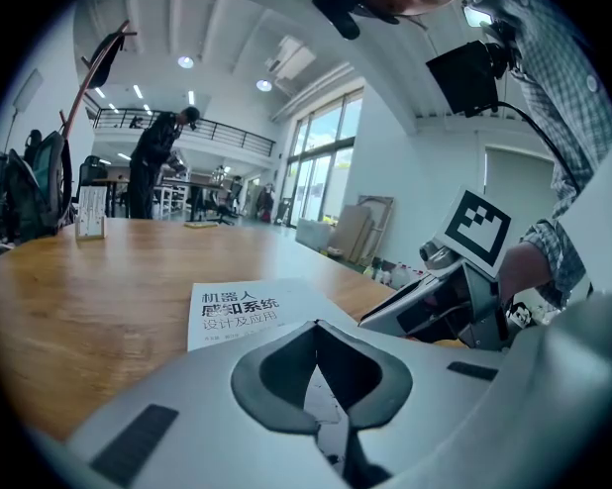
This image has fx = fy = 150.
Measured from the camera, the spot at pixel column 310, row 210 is 405.4cm away.
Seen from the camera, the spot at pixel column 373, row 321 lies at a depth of 14.2cm.
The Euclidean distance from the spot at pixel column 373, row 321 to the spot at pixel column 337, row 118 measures 476.4cm.
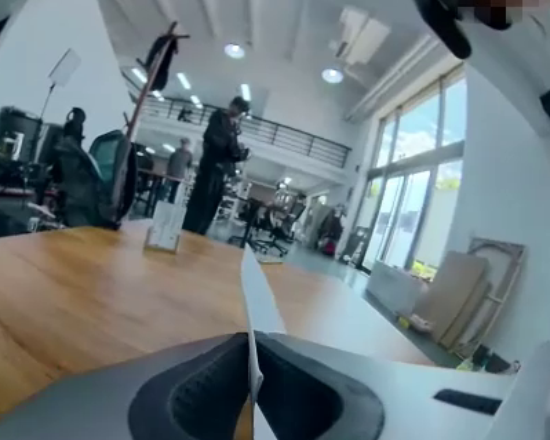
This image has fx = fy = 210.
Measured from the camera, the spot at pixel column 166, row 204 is 57.9cm away.
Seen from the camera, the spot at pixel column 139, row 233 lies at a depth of 62.7cm.
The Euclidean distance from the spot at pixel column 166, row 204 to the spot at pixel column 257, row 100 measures 586.0cm.
